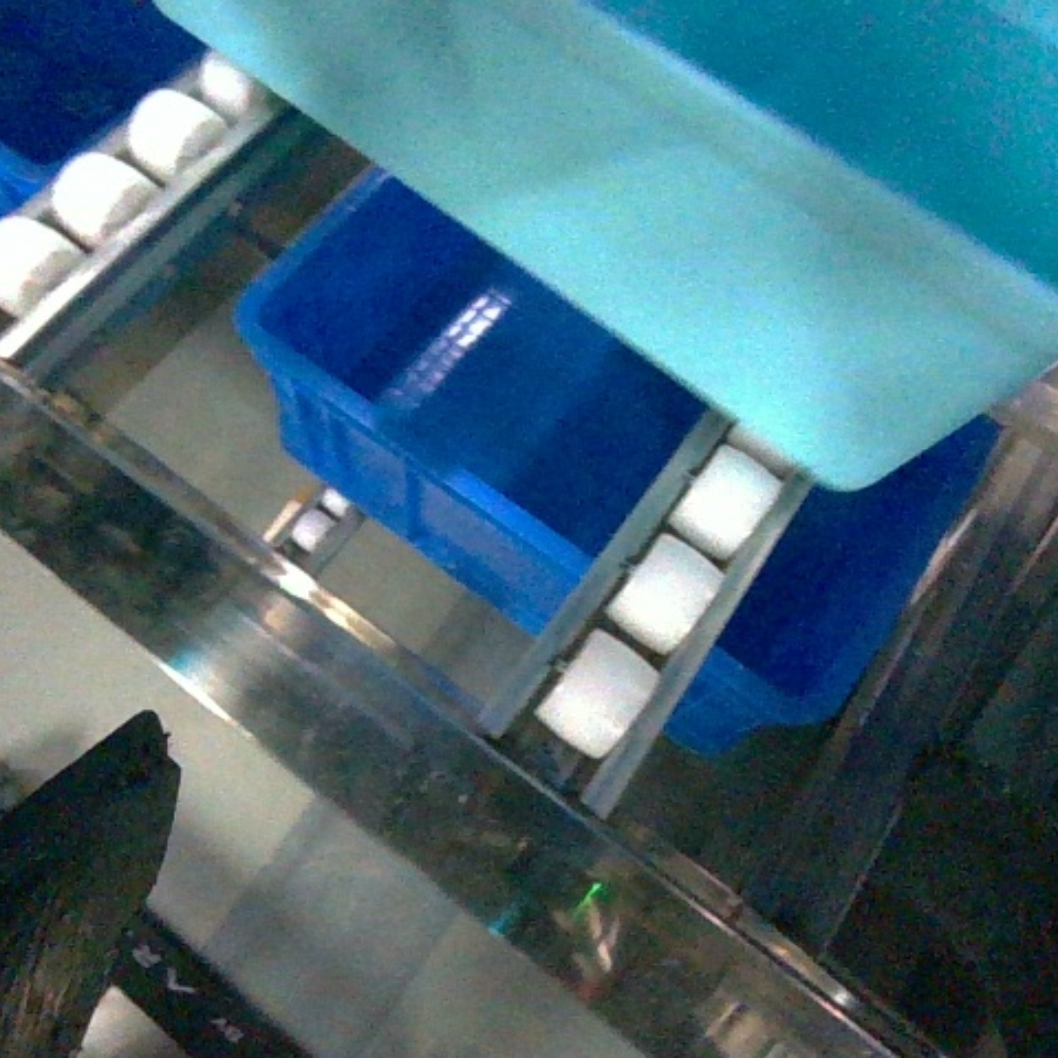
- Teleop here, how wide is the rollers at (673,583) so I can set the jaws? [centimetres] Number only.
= 4.4
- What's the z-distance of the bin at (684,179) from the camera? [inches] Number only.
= 8.1
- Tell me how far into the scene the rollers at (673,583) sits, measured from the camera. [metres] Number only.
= 0.255
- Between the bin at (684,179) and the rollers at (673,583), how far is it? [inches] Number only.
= 4.3
